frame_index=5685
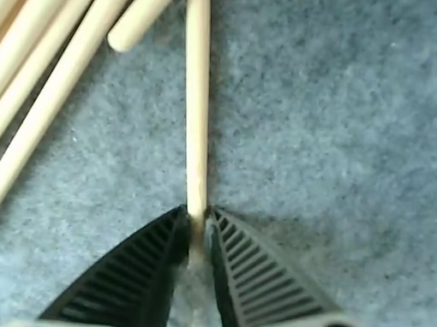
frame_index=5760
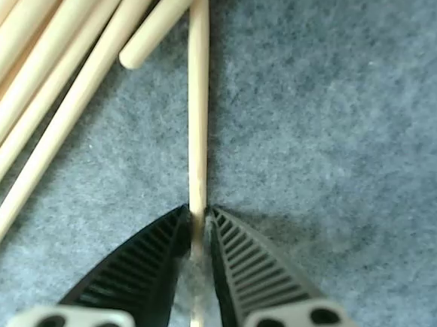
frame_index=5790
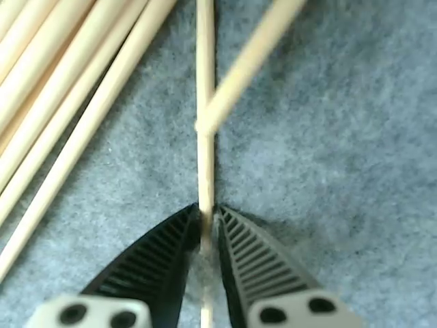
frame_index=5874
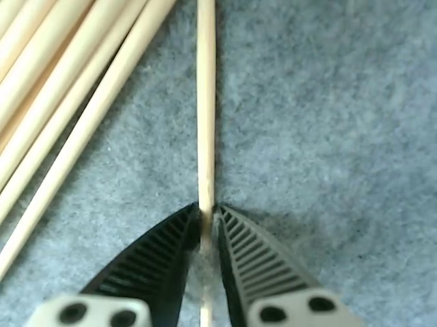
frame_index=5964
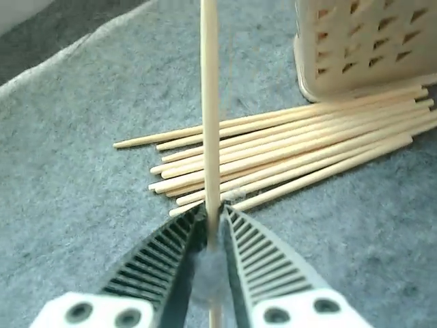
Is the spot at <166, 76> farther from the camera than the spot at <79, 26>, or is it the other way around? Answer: Probably the spot at <79, 26>.
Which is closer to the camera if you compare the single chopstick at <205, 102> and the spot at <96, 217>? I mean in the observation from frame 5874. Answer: Going with the single chopstick at <205, 102>.
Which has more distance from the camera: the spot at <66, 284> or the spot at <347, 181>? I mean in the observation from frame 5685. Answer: The spot at <66, 284>, I'd say.
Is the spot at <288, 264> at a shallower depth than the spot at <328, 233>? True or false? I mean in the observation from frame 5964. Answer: True
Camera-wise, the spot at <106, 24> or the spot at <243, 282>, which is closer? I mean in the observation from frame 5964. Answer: That would be the spot at <243, 282>.
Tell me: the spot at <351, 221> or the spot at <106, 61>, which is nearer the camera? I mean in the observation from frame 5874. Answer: It looks like the spot at <106, 61> is nearer.
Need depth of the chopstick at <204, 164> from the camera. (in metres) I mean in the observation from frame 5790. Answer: Roughly 0.106 m.
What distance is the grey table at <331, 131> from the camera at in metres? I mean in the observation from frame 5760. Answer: It's 0.102 m away.
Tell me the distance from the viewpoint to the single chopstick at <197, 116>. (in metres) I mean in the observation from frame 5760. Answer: The single chopstick at <197, 116> sits about 0.099 m away.
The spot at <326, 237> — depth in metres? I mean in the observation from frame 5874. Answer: Estimated at 0.121 m.
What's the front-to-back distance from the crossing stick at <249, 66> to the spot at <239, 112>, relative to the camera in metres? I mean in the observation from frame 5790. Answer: The spot at <239, 112> is farther by 0.023 m.
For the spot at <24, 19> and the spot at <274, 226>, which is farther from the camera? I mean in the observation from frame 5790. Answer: the spot at <274, 226>
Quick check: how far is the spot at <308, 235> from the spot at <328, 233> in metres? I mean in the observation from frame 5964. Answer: It's about 0.012 m.
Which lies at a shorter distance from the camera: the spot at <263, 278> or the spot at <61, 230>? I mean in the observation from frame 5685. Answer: The nearer one is the spot at <263, 278>.
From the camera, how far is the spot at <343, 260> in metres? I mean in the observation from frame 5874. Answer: It's about 0.126 m away.
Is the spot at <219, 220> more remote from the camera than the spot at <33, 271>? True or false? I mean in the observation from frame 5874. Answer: False
